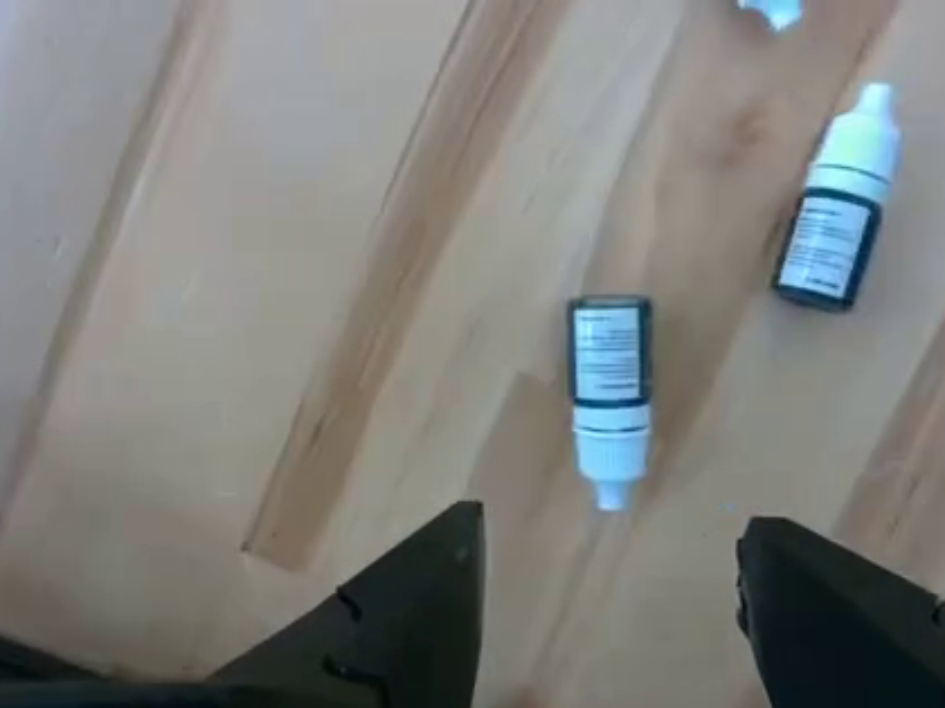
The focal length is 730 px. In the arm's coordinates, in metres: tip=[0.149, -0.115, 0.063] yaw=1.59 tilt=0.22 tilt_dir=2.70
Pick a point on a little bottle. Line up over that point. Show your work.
Little bottle: pixel (608, 401)
Going straight down, the gripper lands at: (571, 454)
Offset right in the image: about 0.007 m
Offset up in the image: about 0.014 m
Image right, in the arm's axes = (cos(yaw), sin(yaw)) = (cos(1.59), sin(1.59)) = (-0.019, 1.000)
Image up, in the arm's axes = (-sin(yaw), cos(yaw)) = (-1.000, -0.019)
Move = offset right * image right + offset up * image up = 0.007 * (-0.019, 1.000) + 0.014 * (-1.000, -0.019) = (-0.014, 0.007) m
Target = tip + move = (0.149, -0.115) + (-0.014, 0.007) = (0.135, -0.108) m
Length of the move = sqrt((-0.014)^2 + 0.007^2) = 0.016 m
Lined up before the move (within 0.02 m)? 0.016 < 0.02, so yes
